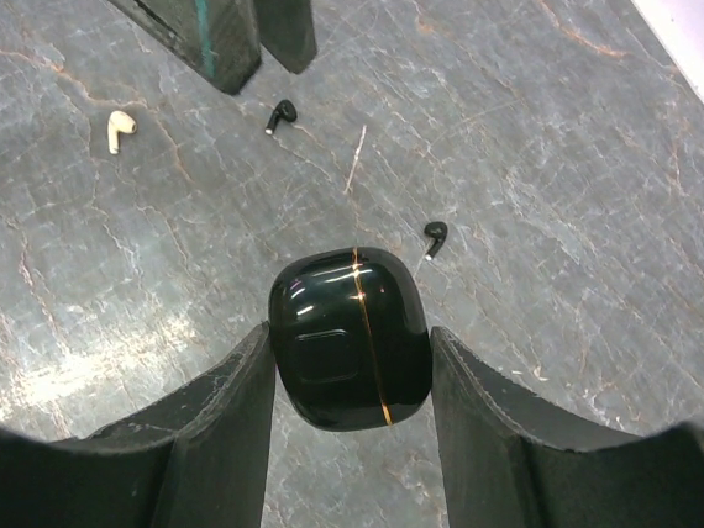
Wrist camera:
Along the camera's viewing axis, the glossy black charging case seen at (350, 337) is 5.1 inches out.
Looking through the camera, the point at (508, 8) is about 19.4 inches away.
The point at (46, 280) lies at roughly 12.5 inches from the camera.
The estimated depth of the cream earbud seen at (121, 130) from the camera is 14.1 inches.
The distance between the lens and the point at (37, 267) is 12.6 inches.
